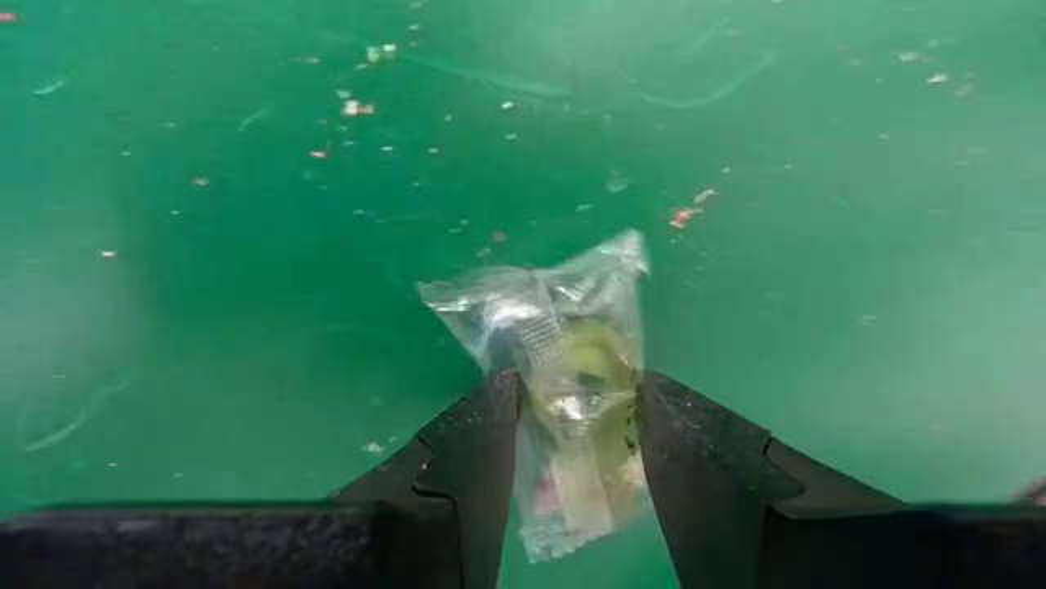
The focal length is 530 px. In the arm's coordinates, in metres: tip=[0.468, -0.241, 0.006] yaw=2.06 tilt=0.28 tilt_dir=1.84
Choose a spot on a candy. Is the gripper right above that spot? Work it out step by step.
Candy: at (556, 385)
Spot straight below the gripper: (576, 392)
Gap right in the image ~ -0.005 m
Gap up in the image ~ 0.004 m
Image right, in the arm's axes = (cos(yaw), sin(yaw)) = (cos(2.06), sin(2.06)) = (-0.470, 0.883)
Image up, in the arm's axes = (-sin(yaw), cos(yaw)) = (-0.883, -0.470)
Move = gap right * image right + gap up * image up = -0.005 * (-0.470, 0.883) + 0.004 * (-0.883, -0.470) = (-0.001, -0.006) m
Target = tip + move = (0.468, -0.241) + (-0.001, -0.006) = (0.467, -0.247) m
Length of the move = sqrt((-0.001)**2 + (-0.006)**2) = 0.006 m
Lined up (within 0.02 m)? 0.006 < 0.02, so yes
